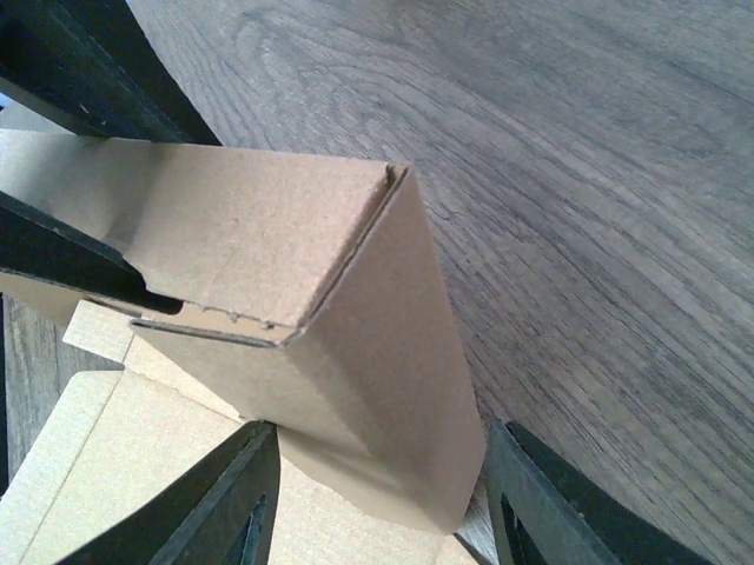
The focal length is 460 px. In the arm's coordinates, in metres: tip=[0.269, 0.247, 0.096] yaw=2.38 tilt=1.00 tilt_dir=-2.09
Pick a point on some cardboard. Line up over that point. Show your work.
Cardboard: pixel (315, 324)
Where the gripper would land: (382, 448)
Gap right in the image ≈ 0.008 m, ignoring height (the point only appears left of the landing spot because of the viewpoint)
Gap up in the image ≈ 0.008 m
Image right, in the arm's axes = (cos(yaw), sin(yaw)) = (cos(2.38), sin(2.38)) = (-0.724, 0.690)
Image up, in the arm's axes = (-sin(yaw), cos(yaw)) = (-0.690, -0.724)
Move = gap right × image right + gap up × image up = 0.008 × (-0.724, 0.690) + 0.008 × (-0.690, -0.724) = (-0.011, 0.000) m
Goal = tip + move = (0.269, 0.247) + (-0.011, 0.000) = (0.258, 0.247) m
Length of the move = √((-0.011)² + 0.000²) = 0.011 m
Already lined up (within 0.02 m)? 0.011 < 0.02, so yes
